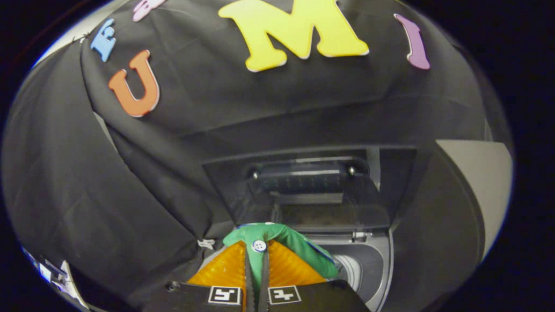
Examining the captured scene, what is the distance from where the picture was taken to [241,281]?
7.2 cm

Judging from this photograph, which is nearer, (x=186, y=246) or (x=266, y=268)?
(x=266, y=268)

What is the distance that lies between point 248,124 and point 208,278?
0.513 meters

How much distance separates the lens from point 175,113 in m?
0.531

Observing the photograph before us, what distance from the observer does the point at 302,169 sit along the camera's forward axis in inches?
10.38

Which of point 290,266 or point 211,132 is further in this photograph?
point 211,132

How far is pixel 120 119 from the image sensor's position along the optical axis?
546mm

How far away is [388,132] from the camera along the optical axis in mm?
490

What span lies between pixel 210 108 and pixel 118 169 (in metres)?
0.688

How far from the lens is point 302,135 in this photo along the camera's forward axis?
0.538m

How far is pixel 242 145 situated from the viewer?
0.584 m

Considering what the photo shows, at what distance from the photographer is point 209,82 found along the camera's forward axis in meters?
0.461

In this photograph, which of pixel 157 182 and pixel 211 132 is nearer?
pixel 211 132

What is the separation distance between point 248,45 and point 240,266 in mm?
534

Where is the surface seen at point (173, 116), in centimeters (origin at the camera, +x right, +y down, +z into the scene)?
(-37.4, -17.8, 53.9)

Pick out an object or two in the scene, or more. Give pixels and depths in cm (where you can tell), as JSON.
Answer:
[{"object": "white button", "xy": [258, 246], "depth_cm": 11.5}, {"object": "grey washing machine", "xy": [372, 270]}, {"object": "green garment", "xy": [286, 241], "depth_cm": 13.6}]

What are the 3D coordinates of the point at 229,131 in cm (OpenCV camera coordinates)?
(-15.9, -9.7, 56.1)

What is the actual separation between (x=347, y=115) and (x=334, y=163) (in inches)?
12.42
